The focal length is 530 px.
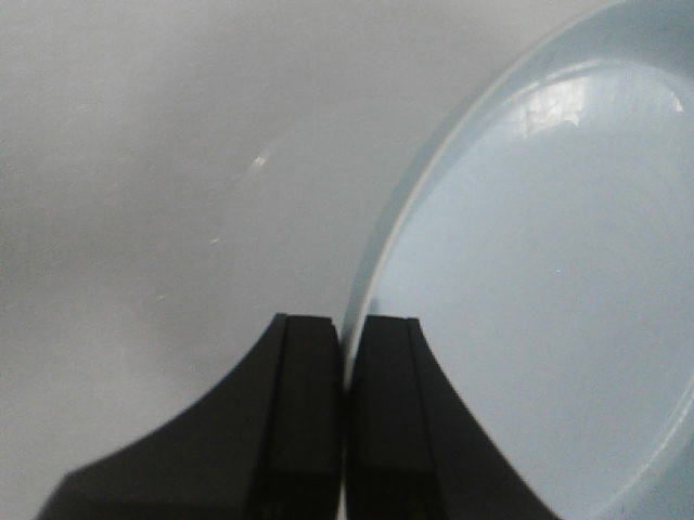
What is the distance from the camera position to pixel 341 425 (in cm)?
8.3

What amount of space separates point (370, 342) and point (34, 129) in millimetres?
119

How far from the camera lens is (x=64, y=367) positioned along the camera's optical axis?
0.536 feet

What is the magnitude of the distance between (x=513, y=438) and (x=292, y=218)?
0.326 ft

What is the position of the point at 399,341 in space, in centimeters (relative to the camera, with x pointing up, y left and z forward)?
(-2.1, -1.0, 10.5)

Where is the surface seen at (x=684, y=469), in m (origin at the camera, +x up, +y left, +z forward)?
(-0.083, -0.119, 0.189)

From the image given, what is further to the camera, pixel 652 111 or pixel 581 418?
pixel 581 418

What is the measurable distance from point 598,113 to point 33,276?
0.166 meters

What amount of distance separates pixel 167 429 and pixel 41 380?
4.45 inches

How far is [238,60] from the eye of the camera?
0.567 ft

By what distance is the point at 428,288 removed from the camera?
0.448ft

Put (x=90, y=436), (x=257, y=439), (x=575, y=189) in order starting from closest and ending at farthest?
1. (x=257, y=439)
2. (x=575, y=189)
3. (x=90, y=436)

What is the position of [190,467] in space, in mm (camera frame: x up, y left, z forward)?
(-28, 19, 65)

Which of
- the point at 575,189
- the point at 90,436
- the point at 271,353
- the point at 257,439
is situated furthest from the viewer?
the point at 90,436

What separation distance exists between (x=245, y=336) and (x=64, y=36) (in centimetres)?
10.7

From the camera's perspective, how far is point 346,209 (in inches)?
7.55

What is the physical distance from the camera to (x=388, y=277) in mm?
131

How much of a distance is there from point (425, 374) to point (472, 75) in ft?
0.468

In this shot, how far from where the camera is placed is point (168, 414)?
0.177 metres

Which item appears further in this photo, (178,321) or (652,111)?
(178,321)

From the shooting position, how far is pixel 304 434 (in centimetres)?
7.7

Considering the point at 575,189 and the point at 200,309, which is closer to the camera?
the point at 575,189

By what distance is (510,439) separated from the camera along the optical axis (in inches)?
6.35
